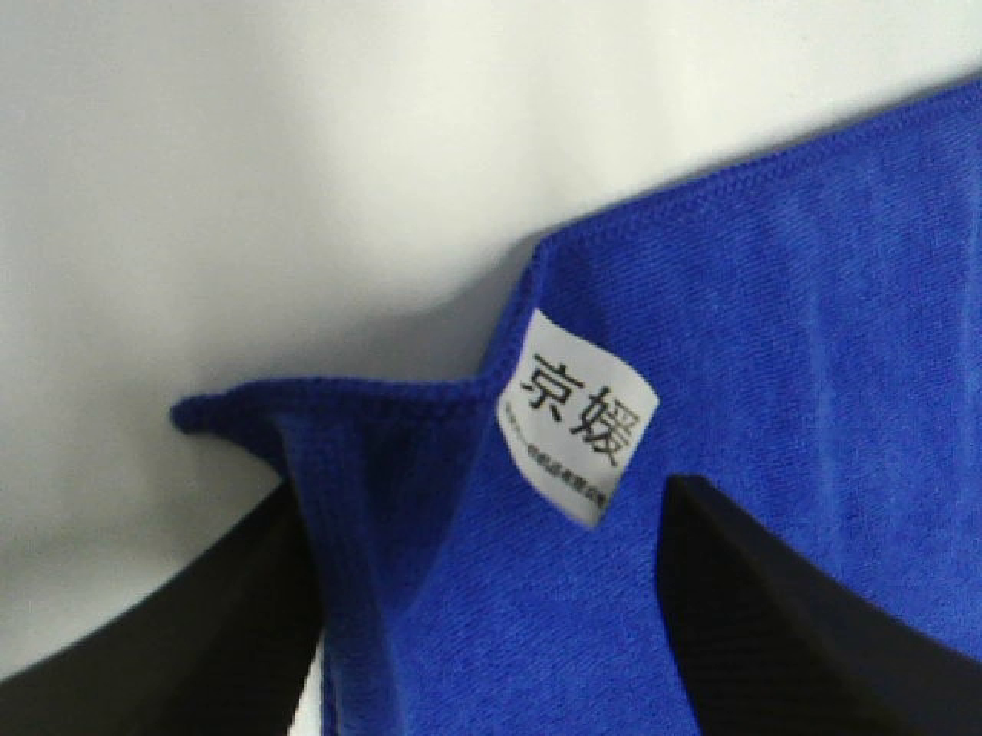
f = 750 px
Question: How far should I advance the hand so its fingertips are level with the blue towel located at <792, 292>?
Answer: Counting only the direction the gripper points, the blue towel located at <792, 292> is ahead of the jaw tips by 44 mm.

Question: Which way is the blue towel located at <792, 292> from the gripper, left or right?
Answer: Aligning the TCP with the blue towel located at <792, 292> requires a shift to the right.

